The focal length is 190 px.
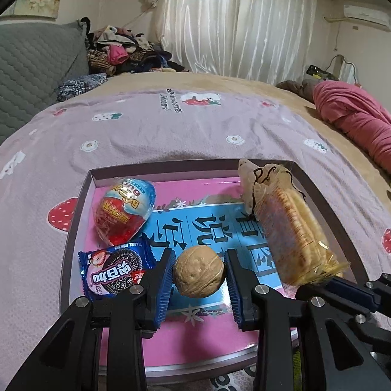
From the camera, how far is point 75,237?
156 millimetres

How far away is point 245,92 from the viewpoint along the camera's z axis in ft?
2.545

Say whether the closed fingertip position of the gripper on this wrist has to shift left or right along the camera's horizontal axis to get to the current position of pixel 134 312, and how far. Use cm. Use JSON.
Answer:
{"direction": "left", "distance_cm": 3.0}

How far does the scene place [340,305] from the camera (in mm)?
68

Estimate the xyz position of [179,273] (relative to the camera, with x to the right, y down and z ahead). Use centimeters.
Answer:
(-1.0, 4.4, 10.0)

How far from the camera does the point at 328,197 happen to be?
0.847 ft

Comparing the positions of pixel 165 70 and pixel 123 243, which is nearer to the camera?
pixel 123 243

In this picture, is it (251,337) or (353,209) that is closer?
(251,337)

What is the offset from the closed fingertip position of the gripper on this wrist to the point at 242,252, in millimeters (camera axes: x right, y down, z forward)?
(44, 17, 53)

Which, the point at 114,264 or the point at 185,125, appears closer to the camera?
the point at 114,264

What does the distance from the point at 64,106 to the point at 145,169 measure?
54.8 cm

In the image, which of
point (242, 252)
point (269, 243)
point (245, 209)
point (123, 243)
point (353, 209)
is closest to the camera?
point (269, 243)

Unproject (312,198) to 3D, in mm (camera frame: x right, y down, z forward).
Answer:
(169, 3, 232)

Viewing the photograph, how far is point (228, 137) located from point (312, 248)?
0.290m

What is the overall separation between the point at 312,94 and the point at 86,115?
4.664ft

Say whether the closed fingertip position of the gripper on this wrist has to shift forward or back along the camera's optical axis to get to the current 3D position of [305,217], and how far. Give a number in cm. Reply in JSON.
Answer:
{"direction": "back", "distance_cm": 1.9}

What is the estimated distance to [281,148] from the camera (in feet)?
1.110

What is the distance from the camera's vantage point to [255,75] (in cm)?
210.0

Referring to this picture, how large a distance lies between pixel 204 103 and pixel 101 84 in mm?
801

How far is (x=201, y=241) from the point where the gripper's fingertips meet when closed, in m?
0.060

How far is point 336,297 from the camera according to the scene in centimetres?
7.4

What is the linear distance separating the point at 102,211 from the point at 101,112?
15.18 inches

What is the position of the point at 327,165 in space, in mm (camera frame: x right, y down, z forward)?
(286, -70, 326)

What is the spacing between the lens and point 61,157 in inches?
10.69

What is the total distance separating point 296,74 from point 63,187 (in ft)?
10.595

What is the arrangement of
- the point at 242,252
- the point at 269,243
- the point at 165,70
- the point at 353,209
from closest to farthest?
the point at 269,243, the point at 242,252, the point at 353,209, the point at 165,70

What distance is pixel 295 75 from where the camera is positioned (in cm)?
214.7
